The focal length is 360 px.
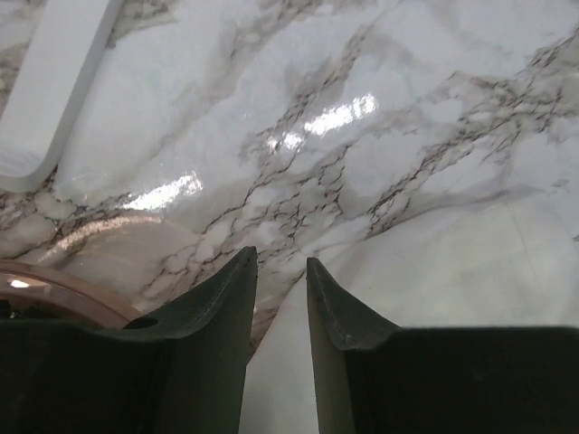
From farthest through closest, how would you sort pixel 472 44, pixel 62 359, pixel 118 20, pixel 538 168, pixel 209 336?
pixel 538 168 > pixel 472 44 > pixel 118 20 > pixel 209 336 > pixel 62 359

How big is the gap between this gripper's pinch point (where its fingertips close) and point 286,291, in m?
0.120

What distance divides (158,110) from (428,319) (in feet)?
0.869

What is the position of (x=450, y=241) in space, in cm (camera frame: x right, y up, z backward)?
(13.0, -1.7, -29.0)

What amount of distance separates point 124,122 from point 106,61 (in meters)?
0.040

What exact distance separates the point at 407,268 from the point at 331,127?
13.4 centimetres

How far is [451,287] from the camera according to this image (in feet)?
0.959

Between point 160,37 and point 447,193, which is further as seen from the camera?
point 447,193

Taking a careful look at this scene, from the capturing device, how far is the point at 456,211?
0.901 ft

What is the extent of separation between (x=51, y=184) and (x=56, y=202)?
0.012m

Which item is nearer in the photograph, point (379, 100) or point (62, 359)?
point (62, 359)

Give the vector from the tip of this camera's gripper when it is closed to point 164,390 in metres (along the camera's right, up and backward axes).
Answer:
(-0.014, -0.008, 0.093)

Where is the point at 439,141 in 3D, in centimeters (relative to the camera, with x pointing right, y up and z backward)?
(11.2, 6.1, -26.7)

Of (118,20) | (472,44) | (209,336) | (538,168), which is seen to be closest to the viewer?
(209,336)

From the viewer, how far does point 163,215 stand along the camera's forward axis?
24.5cm

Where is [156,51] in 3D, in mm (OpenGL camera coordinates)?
(-89, 111, -231)

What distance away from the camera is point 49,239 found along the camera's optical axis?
23.6 cm

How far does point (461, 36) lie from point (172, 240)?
0.258 m

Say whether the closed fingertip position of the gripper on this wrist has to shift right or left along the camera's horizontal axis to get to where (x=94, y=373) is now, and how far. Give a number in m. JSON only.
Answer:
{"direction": "left", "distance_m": 0.018}

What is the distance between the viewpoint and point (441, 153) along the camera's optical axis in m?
0.269

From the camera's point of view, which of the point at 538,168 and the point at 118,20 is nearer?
the point at 118,20

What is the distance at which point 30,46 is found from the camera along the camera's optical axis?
0.666ft

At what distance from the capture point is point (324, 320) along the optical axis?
0.082 metres

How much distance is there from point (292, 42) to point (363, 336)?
22.7cm

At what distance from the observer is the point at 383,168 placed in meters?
0.263

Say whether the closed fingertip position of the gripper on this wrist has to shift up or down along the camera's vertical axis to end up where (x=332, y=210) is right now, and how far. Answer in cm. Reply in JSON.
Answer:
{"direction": "up", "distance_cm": 2.7}

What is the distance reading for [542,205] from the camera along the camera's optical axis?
26.8cm
